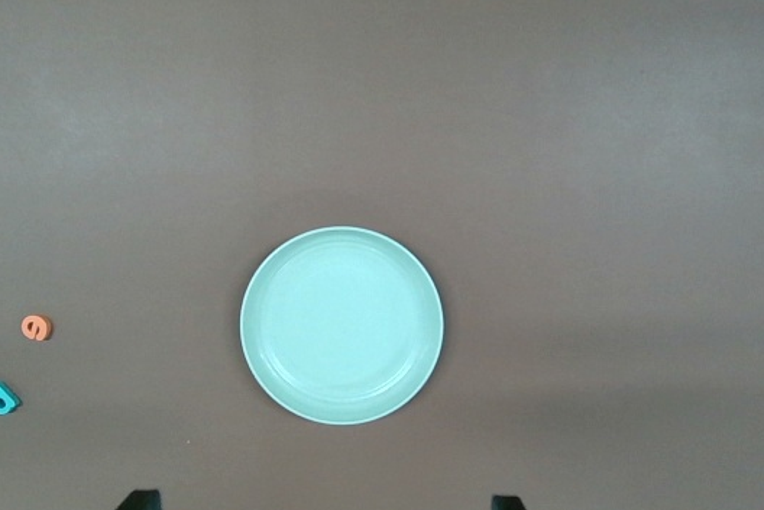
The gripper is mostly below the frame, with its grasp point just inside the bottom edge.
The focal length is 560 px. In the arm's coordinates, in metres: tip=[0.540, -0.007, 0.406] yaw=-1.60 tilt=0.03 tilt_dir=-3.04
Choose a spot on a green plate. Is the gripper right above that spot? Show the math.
Green plate: at (340, 320)
Where the gripper would land: (352, 303)
Error right in the image ≈ -0.011 m
Error up in the image ≈ -0.018 m
Image right, in the arm's axes = (cos(yaw), sin(yaw)) = (cos(-1.60), sin(-1.60)) = (-0.029, -1.000)
Image up, in the arm's axes = (-sin(yaw), cos(yaw)) = (1.000, -0.029)
Move = error right × image right + error up × image up = -0.011 × (-0.029, -1.000) + (-0.018) × (1.000, -0.029) = (-0.018, 0.012) m
Goal = tip + move = (0.540, -0.007) + (-0.018, 0.012) = (0.522, 0.005) m
Distance to move = √((-0.018)² + 0.012²) = 0.022 m
Lined up (within 0.02 m)? 0.022 ≥ 0.02, so no
